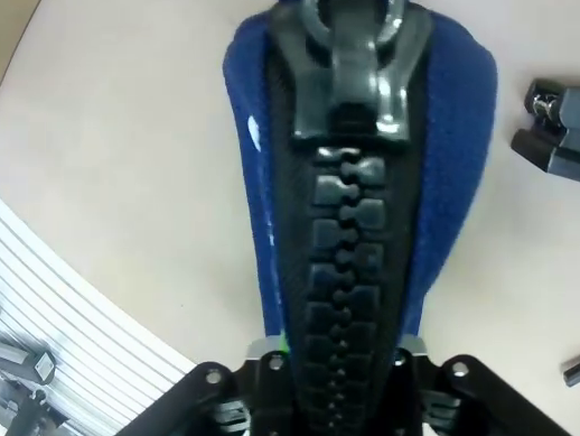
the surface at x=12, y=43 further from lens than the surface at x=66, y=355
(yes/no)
No
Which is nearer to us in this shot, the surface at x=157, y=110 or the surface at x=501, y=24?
I'd say the surface at x=501, y=24.
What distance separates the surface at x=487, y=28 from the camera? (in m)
Roughly 0.128 m from the viewpoint.
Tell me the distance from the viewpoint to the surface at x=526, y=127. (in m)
I'd estimate 0.143 m.
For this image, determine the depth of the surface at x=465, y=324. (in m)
Roughly 0.192 m.
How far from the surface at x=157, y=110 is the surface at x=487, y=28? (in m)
~0.136 m
